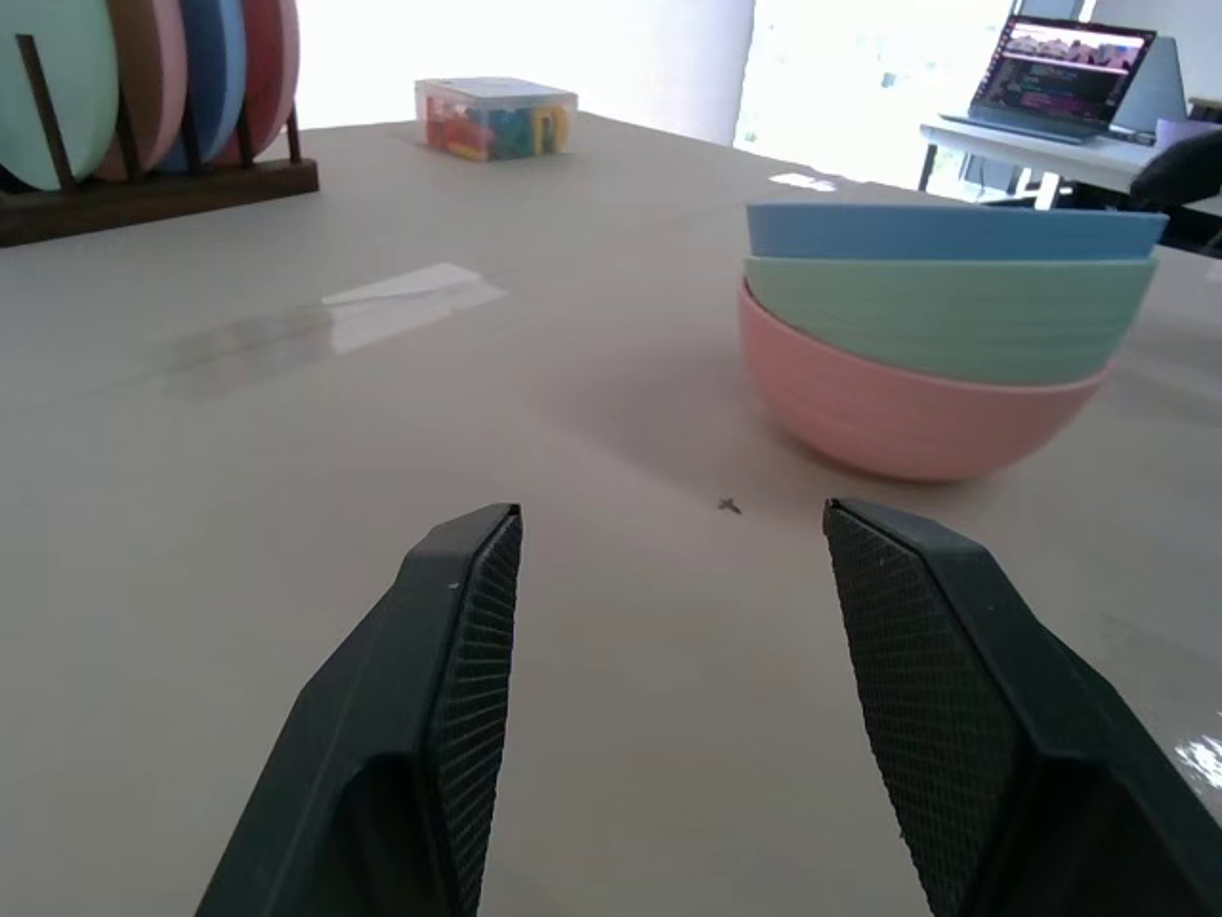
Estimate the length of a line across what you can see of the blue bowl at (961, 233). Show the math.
Physical size ≈ 12.6 cm
Edge pixels: (748, 228), (1159, 238)
Size in the image = √((1159 − 748)² + (238 − 228)²) = 411 px
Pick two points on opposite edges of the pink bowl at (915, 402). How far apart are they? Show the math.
Physical size ≈ 10.6 cm
Edge pixels: (746, 363), (1055, 435)
Size in the image = √((1055 − 746)² + (435 − 363)²) = 317 px
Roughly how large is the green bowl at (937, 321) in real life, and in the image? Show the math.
Physical size ≈ 10.6 cm
Edge pixels: (783, 321), (1130, 323)
Size in the image = √((1130 − 783)² + (323 − 321)²) = 347 px
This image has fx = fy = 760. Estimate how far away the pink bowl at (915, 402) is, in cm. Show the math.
Distance = focal length × physical size / size in the image = 760 × 10.6 / 317 = 25.4 cm
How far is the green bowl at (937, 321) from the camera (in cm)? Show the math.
Distance = focal length × physical size / size in the image = 760 × 10.6 / 347 = 23.2 cm
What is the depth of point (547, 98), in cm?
69.1
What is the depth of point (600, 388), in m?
0.327
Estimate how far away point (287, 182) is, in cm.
55.5
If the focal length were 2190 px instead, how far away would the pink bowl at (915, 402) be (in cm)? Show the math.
Distance = focal length × physical size / size in the image = 2190 × 10.6 / 317 = 73.2 cm
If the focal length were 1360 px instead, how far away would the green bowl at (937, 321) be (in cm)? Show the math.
Distance = focal length × physical size / size in the image = 1360 × 10.6 / 347 = 41.5 cm
